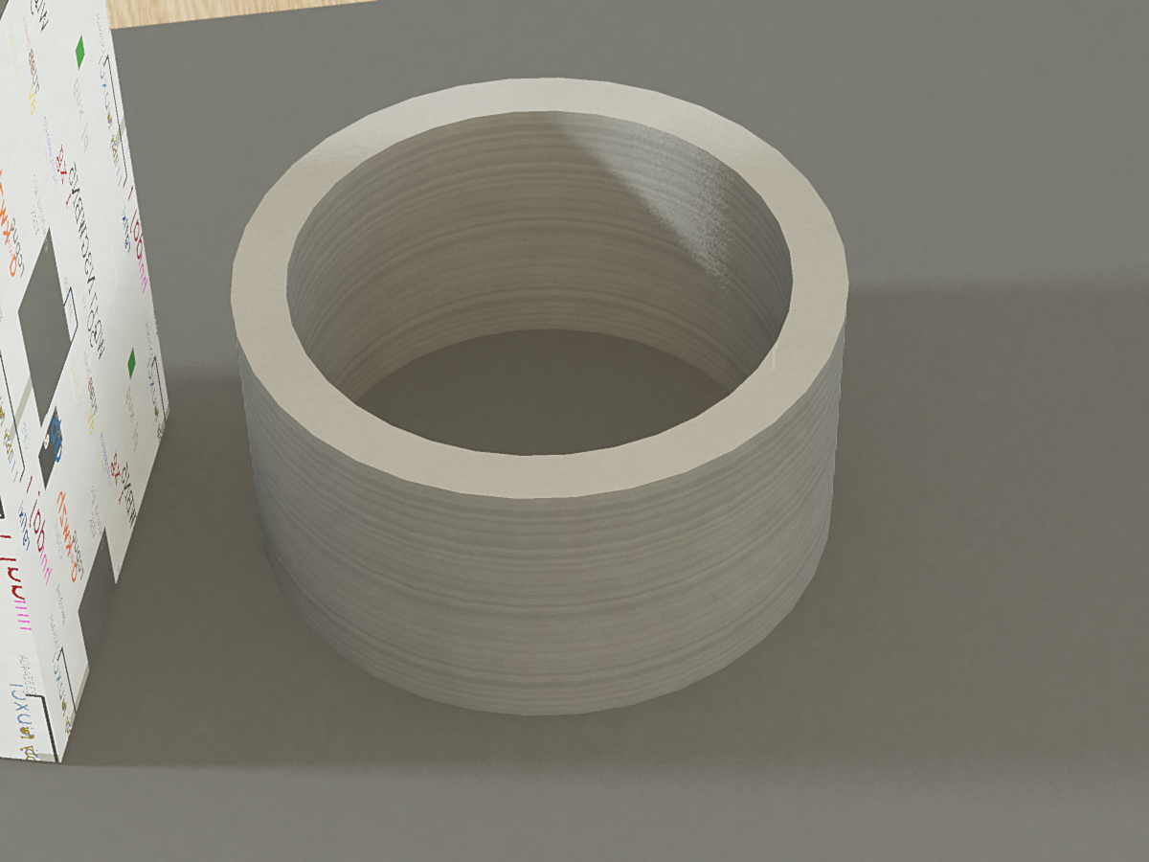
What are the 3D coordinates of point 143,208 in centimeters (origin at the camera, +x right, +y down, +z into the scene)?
(-7.7, -4.0, 52.7)

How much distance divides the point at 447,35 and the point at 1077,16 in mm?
120

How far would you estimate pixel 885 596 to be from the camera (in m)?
0.461

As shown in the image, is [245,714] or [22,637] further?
[245,714]

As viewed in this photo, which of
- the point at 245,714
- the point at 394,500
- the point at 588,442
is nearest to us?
the point at 394,500

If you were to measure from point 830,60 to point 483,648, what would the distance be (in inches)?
6.60

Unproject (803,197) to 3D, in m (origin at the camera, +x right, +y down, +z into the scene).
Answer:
(0.035, -0.036, 0.454)

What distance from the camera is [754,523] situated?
433 mm

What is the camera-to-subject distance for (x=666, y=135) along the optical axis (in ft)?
1.528

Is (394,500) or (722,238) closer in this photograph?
(394,500)

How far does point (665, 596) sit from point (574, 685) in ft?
0.070

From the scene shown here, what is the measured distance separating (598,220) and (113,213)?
84 millimetres

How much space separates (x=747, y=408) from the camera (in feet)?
1.386

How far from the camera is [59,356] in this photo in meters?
0.420

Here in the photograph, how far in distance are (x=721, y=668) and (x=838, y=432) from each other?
0.054m

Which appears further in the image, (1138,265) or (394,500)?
(1138,265)

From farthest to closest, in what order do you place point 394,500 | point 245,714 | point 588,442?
point 588,442
point 245,714
point 394,500

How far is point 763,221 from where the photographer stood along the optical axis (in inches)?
17.98

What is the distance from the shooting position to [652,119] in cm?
46.8

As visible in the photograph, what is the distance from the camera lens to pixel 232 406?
0.492 metres

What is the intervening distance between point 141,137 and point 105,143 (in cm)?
10.6

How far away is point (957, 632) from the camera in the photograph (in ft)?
1.495

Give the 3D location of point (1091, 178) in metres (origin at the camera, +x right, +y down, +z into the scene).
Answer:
(0.093, -0.045, 0.529)
